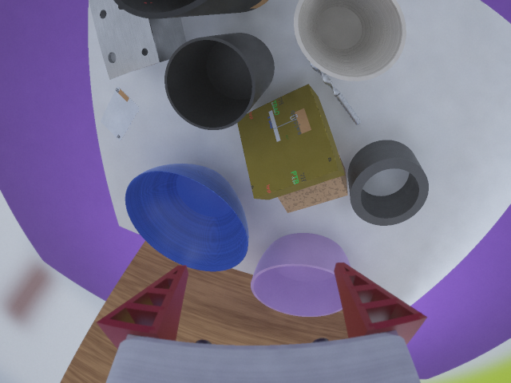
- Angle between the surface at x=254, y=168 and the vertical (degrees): 47
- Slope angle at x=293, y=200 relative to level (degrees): 0
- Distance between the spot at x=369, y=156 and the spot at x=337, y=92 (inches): 3
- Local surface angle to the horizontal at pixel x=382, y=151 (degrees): 90
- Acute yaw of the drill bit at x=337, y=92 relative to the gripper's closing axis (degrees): 48
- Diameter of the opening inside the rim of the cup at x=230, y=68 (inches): 3
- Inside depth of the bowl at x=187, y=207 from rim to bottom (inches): 3
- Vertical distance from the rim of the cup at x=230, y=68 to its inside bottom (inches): 4
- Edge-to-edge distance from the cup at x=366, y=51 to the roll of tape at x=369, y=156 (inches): 4
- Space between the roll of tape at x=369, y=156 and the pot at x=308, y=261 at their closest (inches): 3
